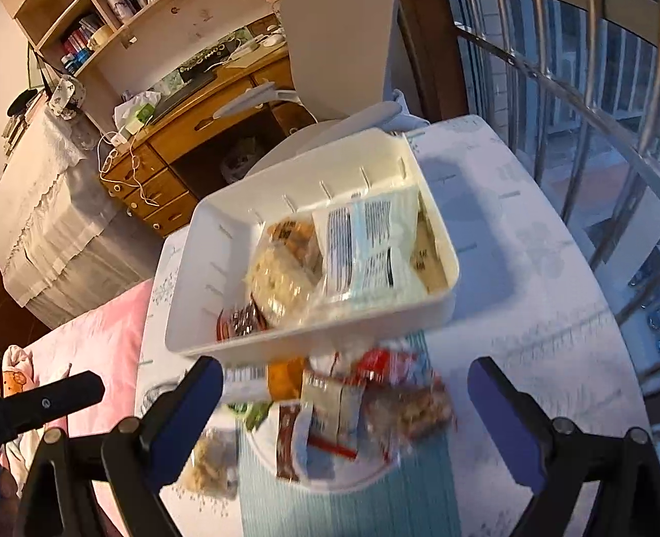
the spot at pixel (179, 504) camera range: 28.2 cm
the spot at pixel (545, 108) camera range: 40.4 cm
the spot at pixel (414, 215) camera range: 31.3 cm
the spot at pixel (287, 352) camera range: 30.1 cm
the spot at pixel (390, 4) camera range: 42.7 cm
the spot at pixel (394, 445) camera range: 24.9 cm
